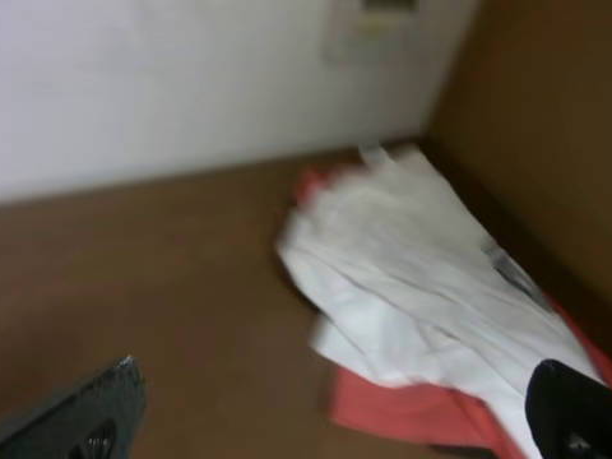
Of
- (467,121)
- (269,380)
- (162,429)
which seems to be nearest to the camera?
(162,429)

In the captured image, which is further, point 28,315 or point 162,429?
point 28,315

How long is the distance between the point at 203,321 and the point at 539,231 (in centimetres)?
43.9

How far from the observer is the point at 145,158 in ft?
1.536

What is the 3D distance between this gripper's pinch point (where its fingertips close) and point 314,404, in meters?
0.267

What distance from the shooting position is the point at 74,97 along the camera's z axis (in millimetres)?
390

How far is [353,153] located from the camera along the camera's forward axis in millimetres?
592

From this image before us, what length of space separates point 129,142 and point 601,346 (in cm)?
55.0

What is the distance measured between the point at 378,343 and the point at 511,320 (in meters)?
0.139

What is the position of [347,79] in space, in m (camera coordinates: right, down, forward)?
(0.053, -0.188, 0.515)

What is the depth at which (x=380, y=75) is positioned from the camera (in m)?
0.535

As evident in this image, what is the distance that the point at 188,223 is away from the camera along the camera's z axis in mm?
448

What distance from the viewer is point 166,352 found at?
349 mm

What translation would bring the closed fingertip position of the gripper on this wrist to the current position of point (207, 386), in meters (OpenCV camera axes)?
(-0.084, 0.091, 0.240)

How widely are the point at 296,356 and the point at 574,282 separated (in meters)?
0.363

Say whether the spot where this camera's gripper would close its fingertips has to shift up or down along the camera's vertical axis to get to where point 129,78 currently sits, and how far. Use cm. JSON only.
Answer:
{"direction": "up", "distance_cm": 17.7}

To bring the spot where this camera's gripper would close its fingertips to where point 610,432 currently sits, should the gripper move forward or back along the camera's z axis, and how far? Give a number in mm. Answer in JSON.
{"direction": "back", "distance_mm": 30}

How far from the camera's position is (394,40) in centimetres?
50.5

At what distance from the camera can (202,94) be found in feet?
1.456

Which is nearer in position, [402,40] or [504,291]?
[504,291]

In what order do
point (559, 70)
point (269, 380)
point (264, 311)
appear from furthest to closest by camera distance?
point (559, 70) → point (264, 311) → point (269, 380)

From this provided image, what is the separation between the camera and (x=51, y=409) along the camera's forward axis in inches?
2.75

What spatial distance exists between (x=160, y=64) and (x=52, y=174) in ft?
0.518

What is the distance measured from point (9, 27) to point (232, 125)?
8.45 inches

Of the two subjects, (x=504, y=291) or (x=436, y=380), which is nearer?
(x=436, y=380)

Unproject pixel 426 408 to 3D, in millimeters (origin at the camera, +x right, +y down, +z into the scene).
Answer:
(103, 152, 345)

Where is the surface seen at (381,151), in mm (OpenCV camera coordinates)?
(106, -109, 567)
